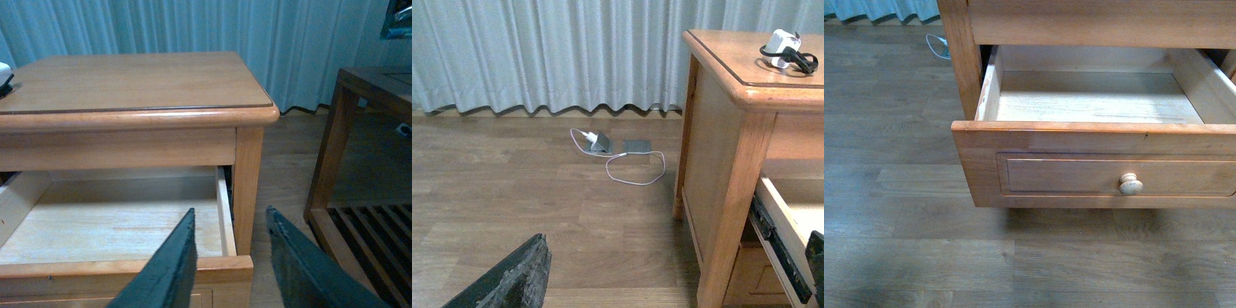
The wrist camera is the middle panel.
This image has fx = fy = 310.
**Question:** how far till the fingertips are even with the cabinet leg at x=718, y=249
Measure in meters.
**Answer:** 0.289 m

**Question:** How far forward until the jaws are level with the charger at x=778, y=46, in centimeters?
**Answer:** 33.4 cm

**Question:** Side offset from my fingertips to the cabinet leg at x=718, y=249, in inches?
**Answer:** 4.2 in to the right

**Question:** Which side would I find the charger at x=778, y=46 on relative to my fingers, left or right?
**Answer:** right

